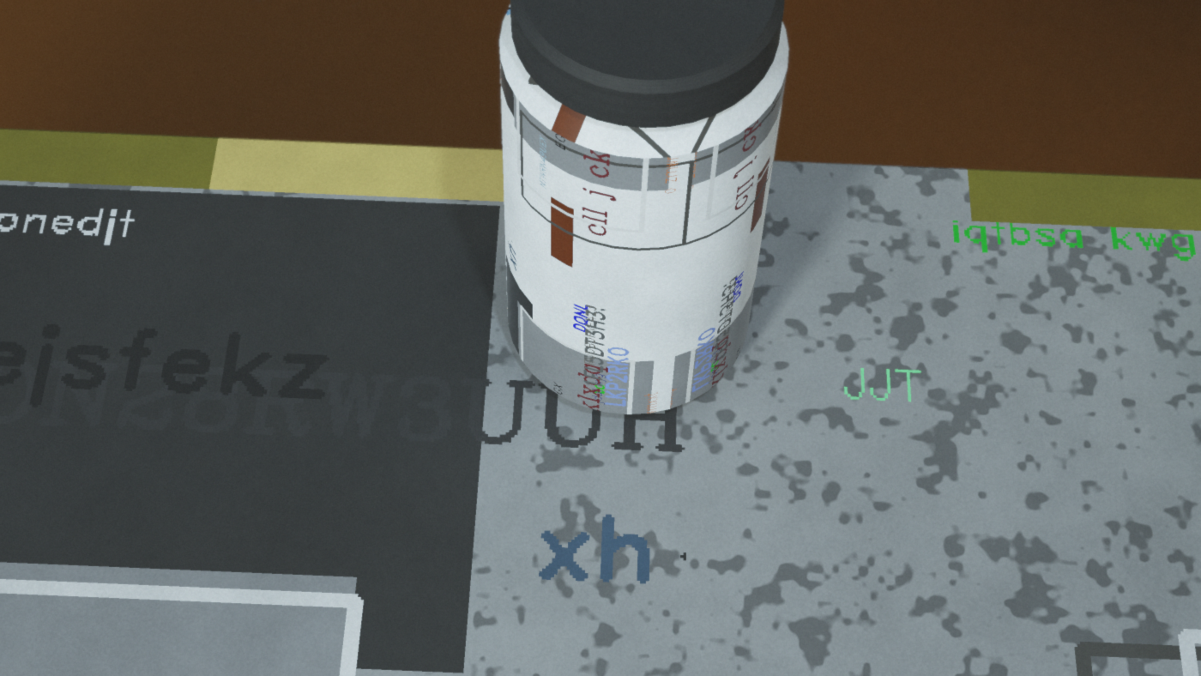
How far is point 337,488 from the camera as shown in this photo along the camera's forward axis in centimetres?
51.2

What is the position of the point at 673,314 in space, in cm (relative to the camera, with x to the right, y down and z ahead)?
(1.7, -0.6, 48.3)

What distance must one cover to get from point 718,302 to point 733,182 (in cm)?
4.7

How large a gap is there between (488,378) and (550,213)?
8.3cm

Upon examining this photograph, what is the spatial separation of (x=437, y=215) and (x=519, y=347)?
5.6 centimetres

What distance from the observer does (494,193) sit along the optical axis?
1.852 ft

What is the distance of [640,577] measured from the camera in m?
0.500

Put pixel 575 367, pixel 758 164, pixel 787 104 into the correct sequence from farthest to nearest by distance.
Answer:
pixel 787 104, pixel 575 367, pixel 758 164

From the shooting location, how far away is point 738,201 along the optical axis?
0.458 m

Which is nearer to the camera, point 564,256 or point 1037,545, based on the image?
point 564,256

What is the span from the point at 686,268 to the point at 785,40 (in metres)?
0.058

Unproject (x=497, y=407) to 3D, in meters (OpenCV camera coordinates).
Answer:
(-0.027, 0.018, 0.526)

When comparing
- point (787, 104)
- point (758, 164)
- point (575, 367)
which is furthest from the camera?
point (787, 104)

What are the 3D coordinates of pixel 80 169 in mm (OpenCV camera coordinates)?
(-145, -47, 566)

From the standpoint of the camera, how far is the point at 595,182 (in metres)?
0.441

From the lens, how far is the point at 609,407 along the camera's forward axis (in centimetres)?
51.7

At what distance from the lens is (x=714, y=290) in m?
0.483

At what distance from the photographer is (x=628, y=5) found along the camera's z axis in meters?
0.428

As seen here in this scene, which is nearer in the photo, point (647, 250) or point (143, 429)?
point (647, 250)

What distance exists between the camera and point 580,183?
444mm

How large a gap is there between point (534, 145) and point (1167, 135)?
111.6 cm

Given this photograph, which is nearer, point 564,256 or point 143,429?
point 564,256
